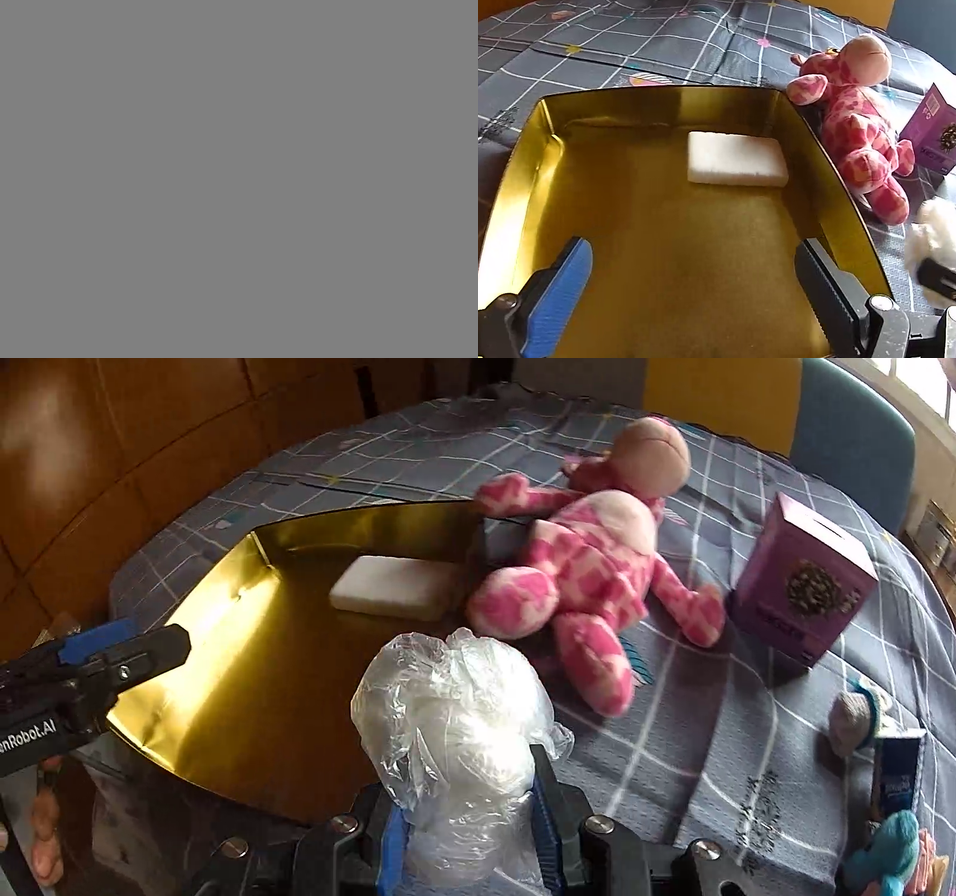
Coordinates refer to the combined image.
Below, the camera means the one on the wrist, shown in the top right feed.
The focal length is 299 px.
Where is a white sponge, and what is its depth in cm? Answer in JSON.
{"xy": [736, 158], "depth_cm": 28.1}
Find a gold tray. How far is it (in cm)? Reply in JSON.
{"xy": [511, 169], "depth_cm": 21.9}
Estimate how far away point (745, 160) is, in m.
0.280
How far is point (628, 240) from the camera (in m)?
0.236
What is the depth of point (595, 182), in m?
0.276
